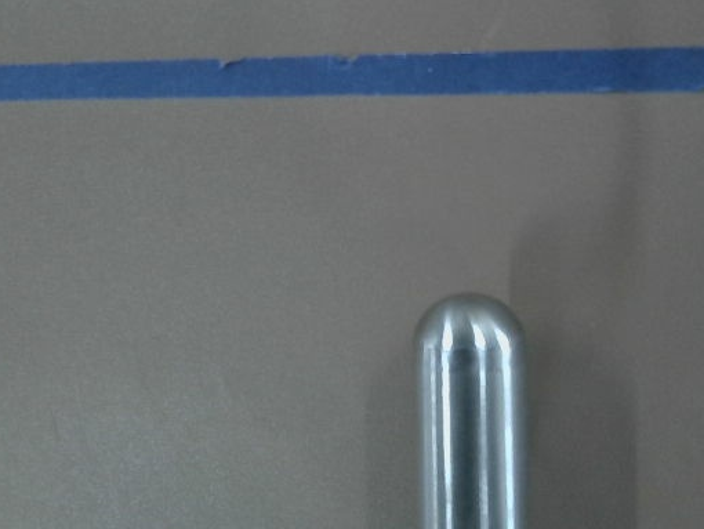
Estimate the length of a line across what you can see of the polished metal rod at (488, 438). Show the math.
Actual size ≈ 2.4 cm
Edges: (422, 440), (525, 438)
Size in pixels = √((525 - 422)² + (440 - 438)²) = 103 px
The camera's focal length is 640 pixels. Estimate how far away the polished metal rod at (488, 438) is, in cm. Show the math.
Depth = focal length · actual size / size in pixels = 640 · 2.4 / 103 = 14.9 cm
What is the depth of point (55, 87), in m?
0.176
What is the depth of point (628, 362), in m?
0.160
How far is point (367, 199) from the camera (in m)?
0.165
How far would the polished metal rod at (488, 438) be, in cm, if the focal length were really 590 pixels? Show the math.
Depth = focal length · actual size / size in pixels = 590 · 2.4 / 103 = 13.7 cm
